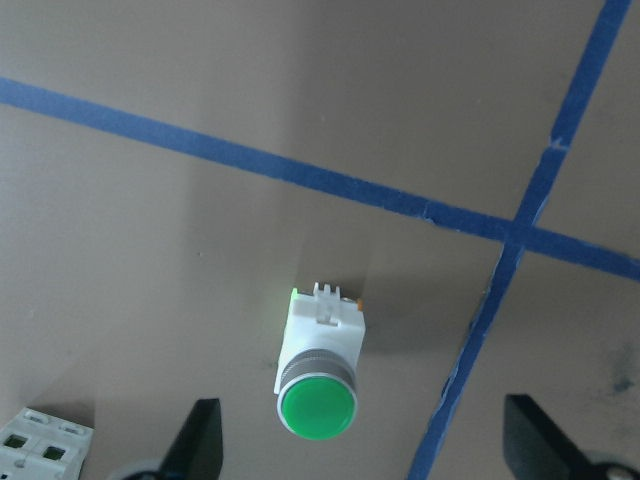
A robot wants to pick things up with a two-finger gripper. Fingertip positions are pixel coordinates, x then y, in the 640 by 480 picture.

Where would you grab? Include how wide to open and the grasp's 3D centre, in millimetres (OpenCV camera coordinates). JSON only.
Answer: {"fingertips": [[248, 351], [389, 356]], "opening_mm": 55, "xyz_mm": [-3, 46, 181]}

